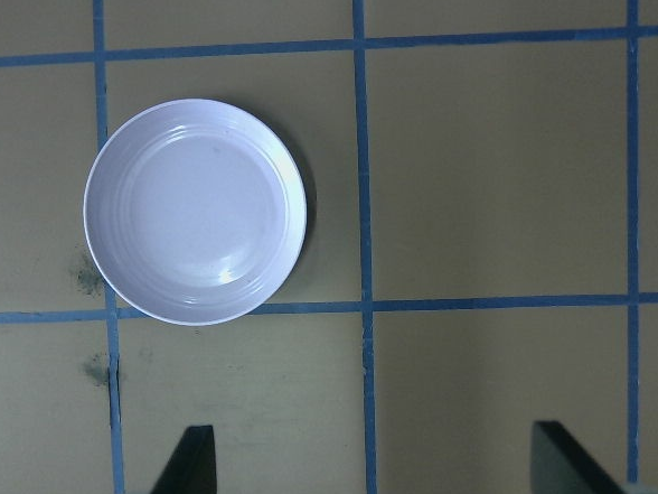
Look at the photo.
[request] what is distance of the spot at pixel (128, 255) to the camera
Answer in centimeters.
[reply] 48 centimeters.
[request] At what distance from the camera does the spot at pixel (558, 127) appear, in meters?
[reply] 0.47 meters.
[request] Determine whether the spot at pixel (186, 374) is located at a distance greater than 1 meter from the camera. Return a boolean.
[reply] False
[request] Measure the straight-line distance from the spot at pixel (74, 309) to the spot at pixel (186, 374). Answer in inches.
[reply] 5 inches.
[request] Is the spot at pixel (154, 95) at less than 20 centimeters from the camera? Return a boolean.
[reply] False
